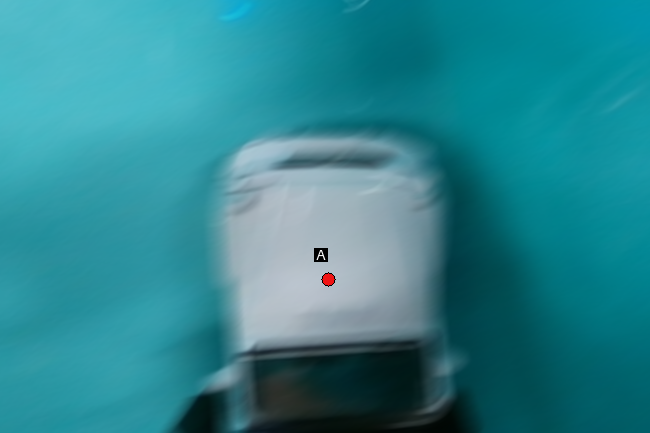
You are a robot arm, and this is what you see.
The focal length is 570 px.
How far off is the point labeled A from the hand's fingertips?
60 millimetres.
